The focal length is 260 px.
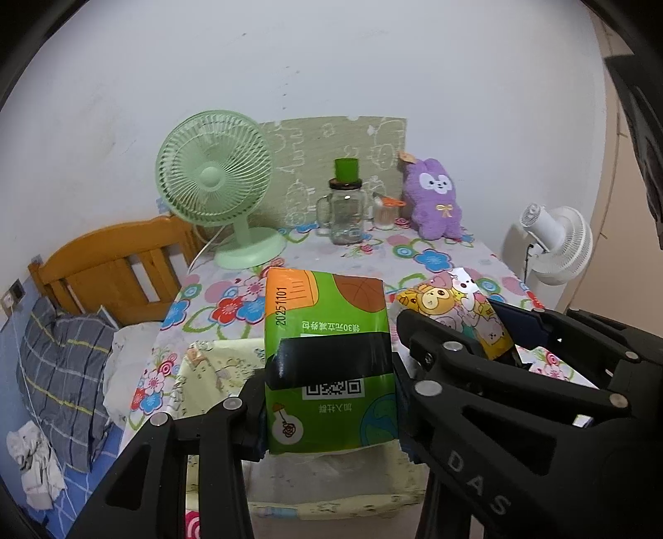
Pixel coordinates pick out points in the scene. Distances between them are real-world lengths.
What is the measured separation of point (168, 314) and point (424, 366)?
46.9 cm

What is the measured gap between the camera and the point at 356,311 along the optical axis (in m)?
0.10

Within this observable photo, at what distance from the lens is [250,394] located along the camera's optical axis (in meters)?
0.08

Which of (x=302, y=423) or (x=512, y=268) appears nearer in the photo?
(x=302, y=423)

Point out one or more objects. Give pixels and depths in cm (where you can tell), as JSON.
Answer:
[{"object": "plaid pillow", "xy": [62, 373]}, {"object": "wooden headboard", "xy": [112, 265]}, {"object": "pale yellow fabric bin", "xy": [216, 365], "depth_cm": 23.6}, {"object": "green tissue pack", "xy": [327, 332], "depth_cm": 9.4}, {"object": "cartoon pack", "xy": [452, 307], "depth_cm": 11.4}]

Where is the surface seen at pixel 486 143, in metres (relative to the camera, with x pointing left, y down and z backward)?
(-0.454, -0.437, -0.570)

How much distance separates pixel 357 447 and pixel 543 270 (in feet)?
2.88

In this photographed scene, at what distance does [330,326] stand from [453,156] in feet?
2.37

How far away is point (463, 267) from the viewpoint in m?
0.48

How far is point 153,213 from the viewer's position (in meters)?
0.56

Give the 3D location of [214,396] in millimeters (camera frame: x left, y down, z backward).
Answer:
(127, 113, -231)

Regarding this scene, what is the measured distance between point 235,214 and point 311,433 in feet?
1.44

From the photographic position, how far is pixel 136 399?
0.26 metres

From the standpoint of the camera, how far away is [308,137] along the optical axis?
21.11 inches

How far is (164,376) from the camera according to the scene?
296 mm

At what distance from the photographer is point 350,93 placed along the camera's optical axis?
0.48m

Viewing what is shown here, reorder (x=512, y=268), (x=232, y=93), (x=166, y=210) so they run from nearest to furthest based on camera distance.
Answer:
(x=232, y=93)
(x=166, y=210)
(x=512, y=268)

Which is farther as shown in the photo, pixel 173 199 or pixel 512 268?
pixel 512 268
